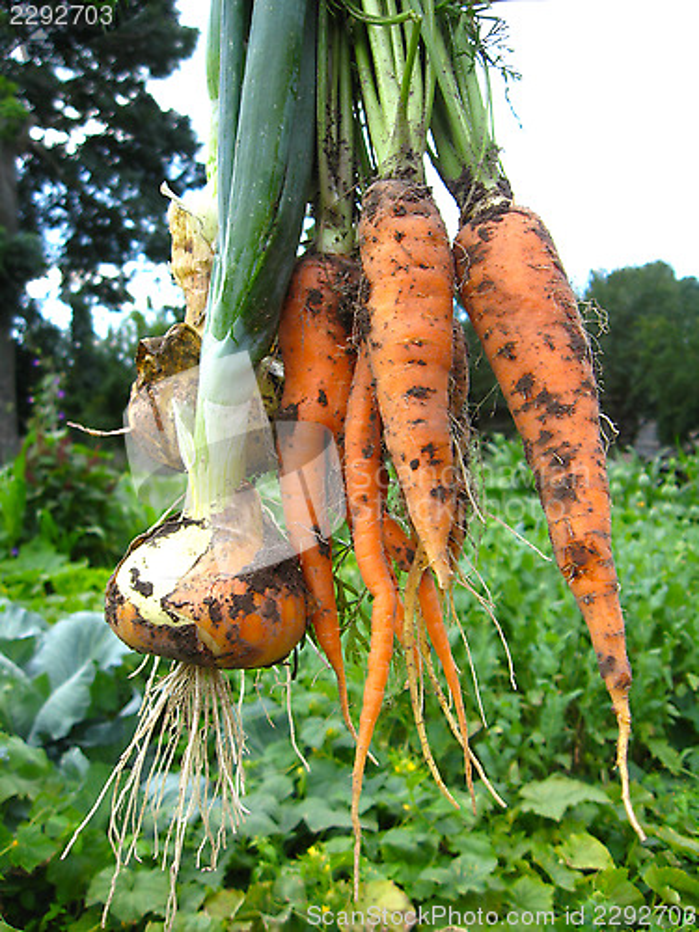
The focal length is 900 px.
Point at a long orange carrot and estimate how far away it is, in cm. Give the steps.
Position in the image: (550, 414)
Edge pixels: (500, 213), (634, 822)
Apparent span = sqrt((634 - 500)^2 + (822 - 213)^2) = 624 px
Actual span ≈ 22.0 cm
Depth = focal length * actual span / apparent span = 900 * 22.0 / 624 = 31.7 cm
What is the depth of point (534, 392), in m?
0.32
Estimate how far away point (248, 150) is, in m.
0.29
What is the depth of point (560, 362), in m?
0.32
